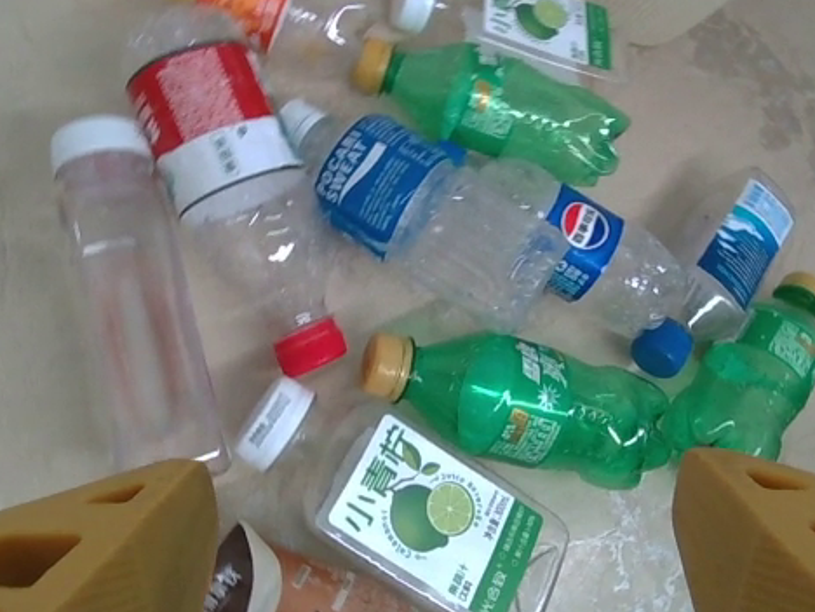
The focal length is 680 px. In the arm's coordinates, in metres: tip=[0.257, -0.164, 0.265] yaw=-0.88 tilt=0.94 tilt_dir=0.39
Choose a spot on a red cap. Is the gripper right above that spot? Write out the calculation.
Red cap: pixel (319, 342)
Where the gripper would land: (236, 517)
Offset right in the picture ~ 0.027 m
Offset up in the picture ~ 0.075 m
Picture right, in the arm's axes = (cos(yaw), sin(yaw)) = (cos(-0.88), sin(-0.88)) = (0.637, -0.771)
Picture up, in the arm's axes = (-sin(yaw), cos(yaw)) = (0.771, 0.637)
Move = offset right * picture right + offset up * picture up = 0.027 * (0.637, -0.771) + 0.075 * (0.771, 0.637) = (0.075, 0.027) m
New position = tip + move = (0.257, -0.164) + (0.075, 0.027) = (0.332, -0.137) m
Distance to move = sqrt(0.075**2 + 0.027**2) = 0.080 m
Lined up (within 0.02 m)? 0.080 >= 0.02, so no
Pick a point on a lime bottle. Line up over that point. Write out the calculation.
Lime bottle: pixel (512, 400)
Where the gripper would land: (236, 517)
Offset right in the picture ~ 0.114 m
Offset up in the picture ~ 0.052 m
Picture right, in the arm's axes = (cos(yaw), sin(yaw)) = (cos(-0.88), sin(-0.88)) = (0.637, -0.771)
Picture up, in the arm's axes = (-sin(yaw), cos(yaw)) = (0.771, 0.637)
Move = offset right * picture right + offset up * picture up = 0.114 * (0.637, -0.771) + 0.052 * (0.771, 0.637) = (0.113, -0.055) m
New position = tip + move = (0.257, -0.164) + (0.113, -0.055) = (0.370, -0.219) m
Distance to move = sqrt(0.113**2 + (-0.055)**2) = 0.126 m
Lined up to begin with (within 0.02 m)? 0.126 >= 0.02, so no
